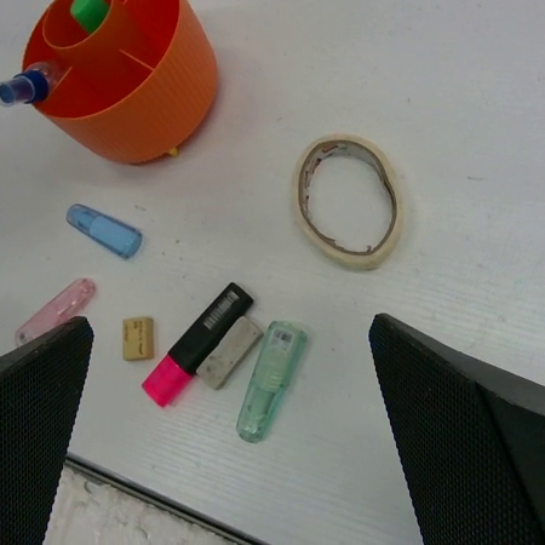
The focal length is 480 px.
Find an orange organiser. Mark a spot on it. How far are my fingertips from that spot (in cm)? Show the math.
Where the fingertips would meet: pixel (230, 319), depth ≈ 14.9 cm
Orange organiser: pixel (135, 96), depth ≈ 34.0 cm
Forward = object depth − fingertip depth = 34.0 − 14.9 = 19.1 cm
Right of the fingertips ≈ -7.0 cm
Down from the fingertips ≈ -13.6 cm
Total distance = √(forward² + right² + down²) = √(19.1² + (-7.0)² + (-13.6)²) = 24.5 cm
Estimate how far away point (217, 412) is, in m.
0.34
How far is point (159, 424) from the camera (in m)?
0.36
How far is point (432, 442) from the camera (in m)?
0.10
